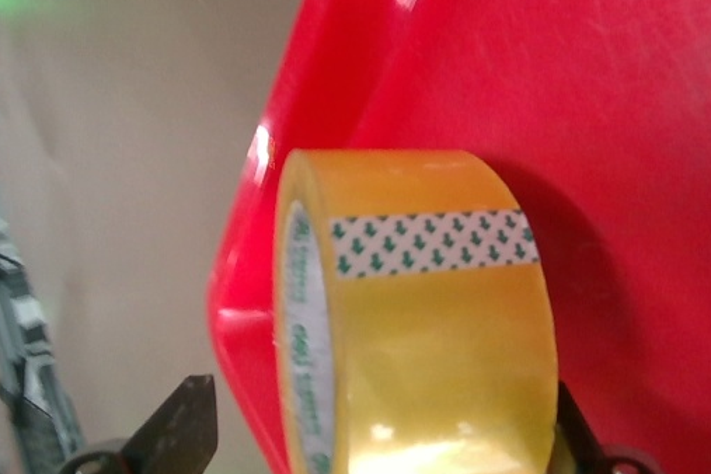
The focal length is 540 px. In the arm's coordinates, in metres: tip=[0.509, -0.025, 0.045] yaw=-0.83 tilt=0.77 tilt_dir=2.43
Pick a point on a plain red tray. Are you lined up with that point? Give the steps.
Plain red tray: pixel (630, 30)
Where the gripper would land if it went straight down: (476, 338)
Offset right in the image ~ 0.050 m
Offset up in the image ~ 0.105 m
Image right, in the arm's axes = (cos(yaw), sin(yaw)) = (cos(-0.83), sin(-0.83)) = (0.675, -0.738)
Image up, in the arm's axes = (-sin(yaw), cos(yaw)) = (0.738, 0.675)
Move = offset right * image right + offset up * image up = 0.050 * (0.675, -0.738) + 0.105 * (0.738, 0.675) = (0.111, 0.034) m
New position = tip + move = (0.509, -0.025) + (0.111, 0.034) = (0.620, 0.009) m
Length of the move = sqrt(0.111**2 + 0.034**2) = 0.116 m
Lined up (within 0.02 m)? 0.116 >= 0.02, so no
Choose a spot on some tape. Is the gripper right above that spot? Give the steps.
Tape: pixel (418, 356)
Where the gripper would land if it went straight down: (476, 338)
Offset right in the image ~ 0.039 m (as if seen from straight overhead; perspective puts the point's pixel left of the landing spot)
Offset up in the image ~ 0.035 m (as if seen from straight overhead; perspective puts the point's pixel below the landing spot)
Image right, in the arm's axes = (cos(yaw), sin(yaw)) = (cos(-0.83), sin(-0.83)) = (0.675, -0.738)
Image up, in the arm's axes = (-sin(yaw), cos(yaw)) = (0.738, 0.675)
Move = offset right * image right + offset up * image up = 0.039 * (0.675, -0.738) + 0.035 * (0.738, 0.675) = (0.052, -0.005) m
New position = tip + move = (0.509, -0.025) + (0.052, -0.005) = (0.561, -0.030) m
Length of the move = sqrt(0.052**2 + (-0.005)**2) = 0.052 m
Lined up (within 0.02 m)? 0.052 >= 0.02, so no
